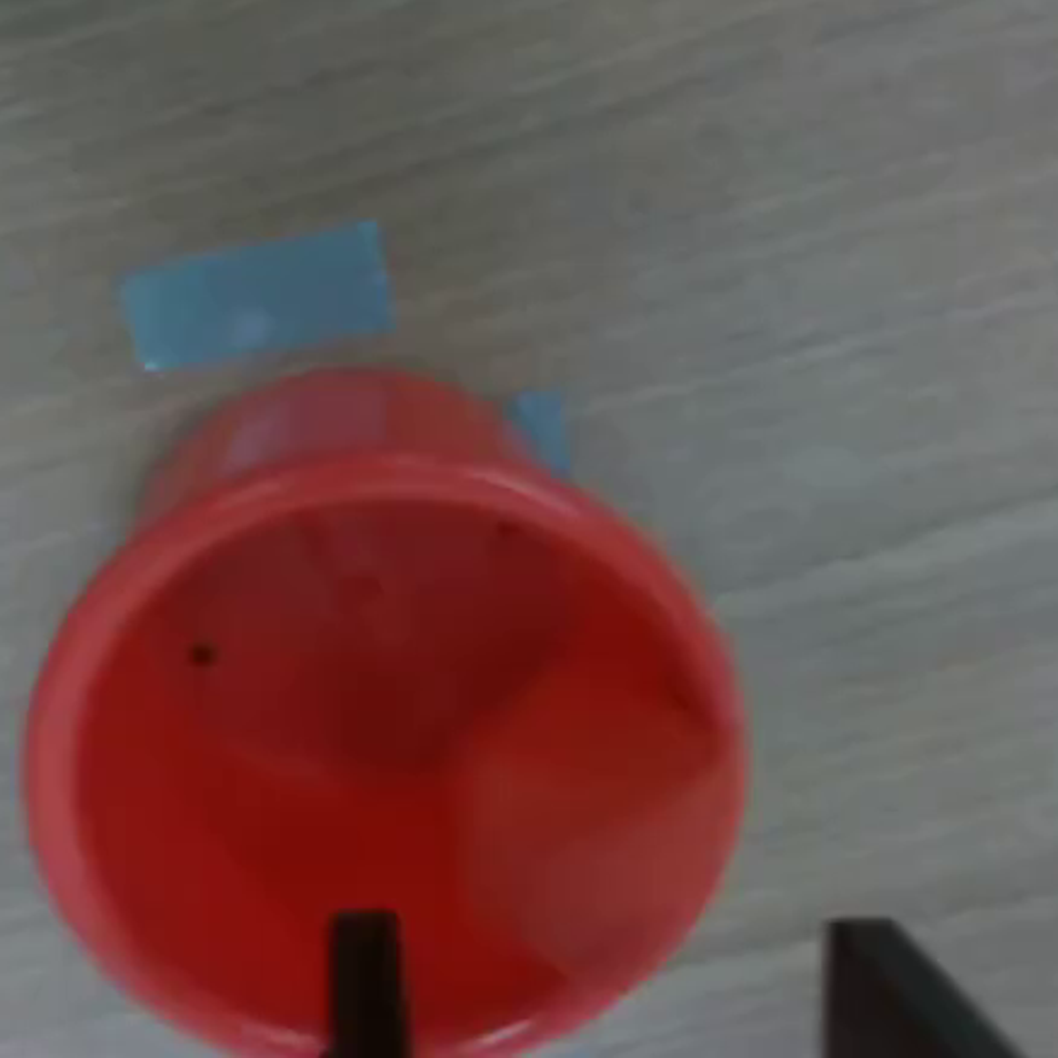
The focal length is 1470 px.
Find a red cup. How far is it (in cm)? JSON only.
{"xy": [269, 624], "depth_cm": 25.6}
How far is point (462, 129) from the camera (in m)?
0.238
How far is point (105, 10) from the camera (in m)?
0.230
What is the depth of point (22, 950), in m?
0.289
